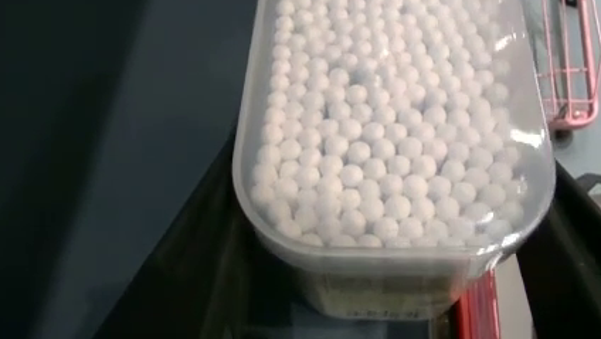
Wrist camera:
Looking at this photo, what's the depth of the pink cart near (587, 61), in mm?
The depth is 1224 millimetres.
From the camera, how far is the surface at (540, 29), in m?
It's about 1.339 metres away.
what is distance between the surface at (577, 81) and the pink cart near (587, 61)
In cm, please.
Somewhere around 7.3 centimetres.
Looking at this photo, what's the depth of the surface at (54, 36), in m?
Close to 0.243 metres.
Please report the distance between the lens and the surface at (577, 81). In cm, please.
It's 121.0 centimetres away.
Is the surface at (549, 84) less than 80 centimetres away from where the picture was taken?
no
